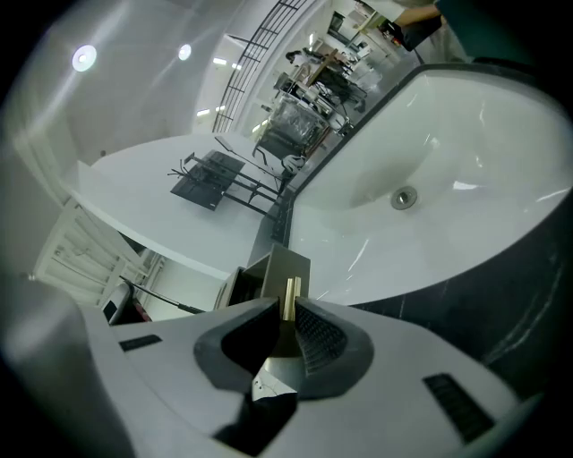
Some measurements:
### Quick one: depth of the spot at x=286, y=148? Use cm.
256.4 centimetres

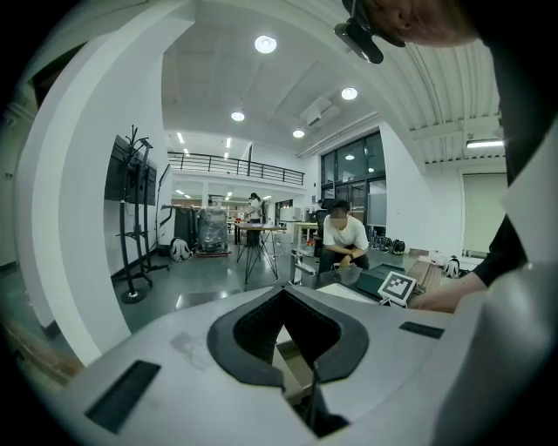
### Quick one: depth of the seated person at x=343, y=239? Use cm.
124.6 centimetres

